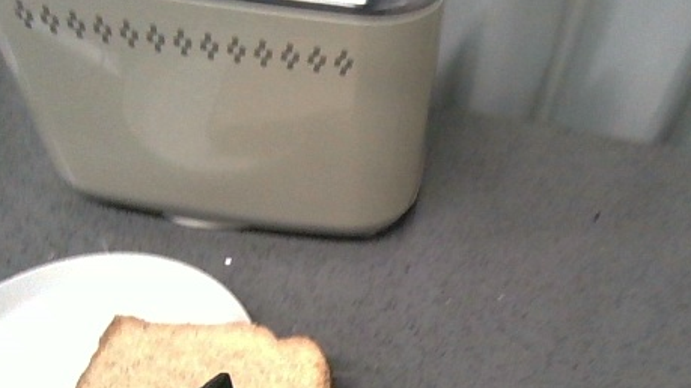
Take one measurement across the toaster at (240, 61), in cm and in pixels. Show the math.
Real size ≈ 23.2 cm
Opposite edges: (6, 61), (435, 61)
Size in the image = 435 - 6 = 429 px
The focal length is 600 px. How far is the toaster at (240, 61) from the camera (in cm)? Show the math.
Depth = focal length × real size / size in the image = 600 × 23.2 / 429 = 32.4 cm
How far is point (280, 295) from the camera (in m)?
0.381
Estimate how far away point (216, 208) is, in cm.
38.6
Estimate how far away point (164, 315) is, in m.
0.358
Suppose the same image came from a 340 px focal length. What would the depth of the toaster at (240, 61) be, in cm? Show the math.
Depth = focal length × real size / size in the image = 340 × 23.2 / 429 = 18.4 cm
